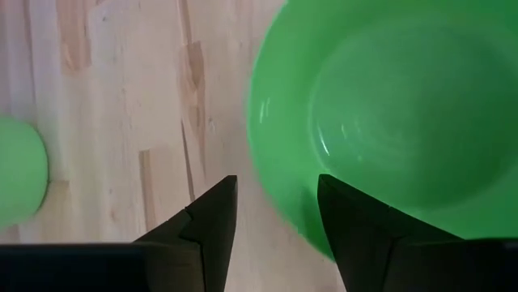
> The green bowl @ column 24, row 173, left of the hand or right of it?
left
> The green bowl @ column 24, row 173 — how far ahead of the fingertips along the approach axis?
approx. 3.9 inches
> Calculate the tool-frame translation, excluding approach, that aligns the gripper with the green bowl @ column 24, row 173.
left by 8.0 inches / down by 1.7 inches
